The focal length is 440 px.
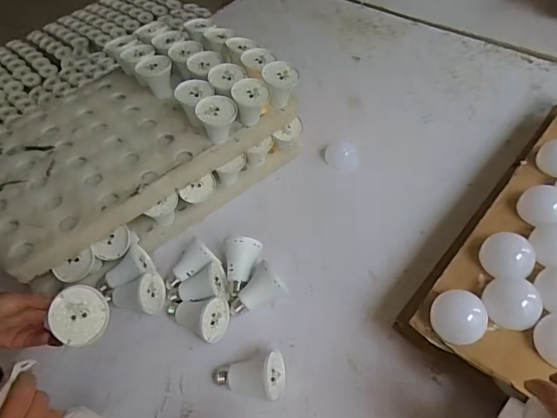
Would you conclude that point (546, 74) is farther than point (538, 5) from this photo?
No

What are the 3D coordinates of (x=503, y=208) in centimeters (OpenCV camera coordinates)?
(33.1, 0.0, 65.3)

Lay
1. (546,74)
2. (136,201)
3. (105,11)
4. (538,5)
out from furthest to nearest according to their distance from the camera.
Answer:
(105,11) → (538,5) → (546,74) → (136,201)

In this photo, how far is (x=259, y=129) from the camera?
0.825 metres

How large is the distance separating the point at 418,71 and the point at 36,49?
169.7 centimetres

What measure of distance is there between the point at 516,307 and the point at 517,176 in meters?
0.255

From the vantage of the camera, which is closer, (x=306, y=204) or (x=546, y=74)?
(x=306, y=204)

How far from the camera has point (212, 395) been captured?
621 mm

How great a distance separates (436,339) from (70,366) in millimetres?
538

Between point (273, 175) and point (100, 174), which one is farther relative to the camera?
point (273, 175)

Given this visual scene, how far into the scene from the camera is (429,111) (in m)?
0.994

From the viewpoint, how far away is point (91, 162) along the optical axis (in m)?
0.775

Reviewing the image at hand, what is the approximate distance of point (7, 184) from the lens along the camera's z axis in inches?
30.20

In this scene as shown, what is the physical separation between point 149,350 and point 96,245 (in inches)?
7.42

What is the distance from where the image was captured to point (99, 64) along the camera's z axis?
73.04 inches

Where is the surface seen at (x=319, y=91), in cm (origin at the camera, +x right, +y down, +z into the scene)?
(9.7, -27.7, 104.7)

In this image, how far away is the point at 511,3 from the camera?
1251mm

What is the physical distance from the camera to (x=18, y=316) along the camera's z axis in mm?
556

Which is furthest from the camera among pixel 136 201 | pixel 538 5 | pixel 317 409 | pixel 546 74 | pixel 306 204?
pixel 538 5

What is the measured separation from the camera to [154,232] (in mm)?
800

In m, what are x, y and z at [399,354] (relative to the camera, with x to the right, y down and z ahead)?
(0.173, 0.208, 0.635)

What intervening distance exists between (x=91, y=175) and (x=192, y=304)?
0.283 metres

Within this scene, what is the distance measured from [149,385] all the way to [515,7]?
1.333 meters
